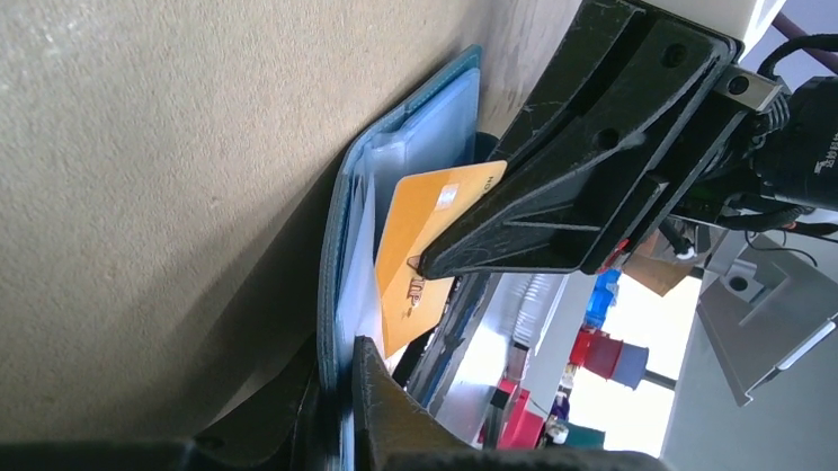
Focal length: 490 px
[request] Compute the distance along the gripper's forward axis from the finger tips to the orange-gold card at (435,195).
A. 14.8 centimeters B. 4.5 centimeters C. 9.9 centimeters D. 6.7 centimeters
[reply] B
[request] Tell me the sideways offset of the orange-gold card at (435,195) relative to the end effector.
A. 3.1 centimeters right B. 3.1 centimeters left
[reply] A
